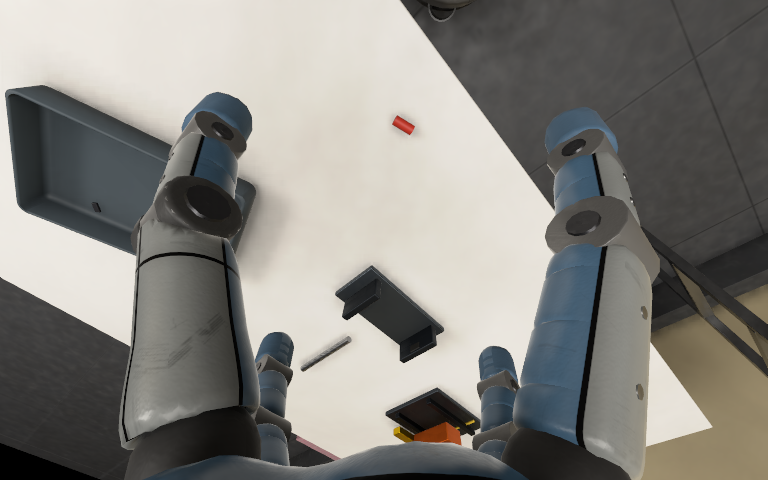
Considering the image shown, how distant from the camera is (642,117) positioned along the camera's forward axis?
0.960 m

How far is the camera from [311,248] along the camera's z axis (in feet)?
1.304

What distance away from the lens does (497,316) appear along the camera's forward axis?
44.3 cm

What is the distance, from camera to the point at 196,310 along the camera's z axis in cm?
4.8

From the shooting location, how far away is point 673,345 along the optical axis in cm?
120.1

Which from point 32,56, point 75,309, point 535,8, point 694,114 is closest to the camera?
point 32,56

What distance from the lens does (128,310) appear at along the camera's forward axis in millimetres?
473

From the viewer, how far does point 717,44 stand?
856 millimetres

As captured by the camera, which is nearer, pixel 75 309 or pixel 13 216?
pixel 13 216

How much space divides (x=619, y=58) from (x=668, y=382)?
84.7cm

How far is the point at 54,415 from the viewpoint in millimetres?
2081

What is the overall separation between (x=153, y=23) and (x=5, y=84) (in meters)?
0.176

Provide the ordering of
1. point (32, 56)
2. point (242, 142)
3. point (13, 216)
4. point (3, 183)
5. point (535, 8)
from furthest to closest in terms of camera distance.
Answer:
point (535, 8)
point (13, 216)
point (3, 183)
point (32, 56)
point (242, 142)

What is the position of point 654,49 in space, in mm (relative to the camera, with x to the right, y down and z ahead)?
(737, -519, 869)

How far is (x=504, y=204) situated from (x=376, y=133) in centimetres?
16.0

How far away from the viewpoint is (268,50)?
0.285 metres

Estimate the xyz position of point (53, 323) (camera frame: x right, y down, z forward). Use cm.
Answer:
(-165.3, 41.8, 159.5)

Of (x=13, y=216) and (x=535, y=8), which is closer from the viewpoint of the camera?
(x=13, y=216)

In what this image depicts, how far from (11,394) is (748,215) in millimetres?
3816

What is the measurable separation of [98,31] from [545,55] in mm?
984

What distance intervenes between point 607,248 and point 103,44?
415mm

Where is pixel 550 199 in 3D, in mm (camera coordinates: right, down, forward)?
(582, -142, 1115)
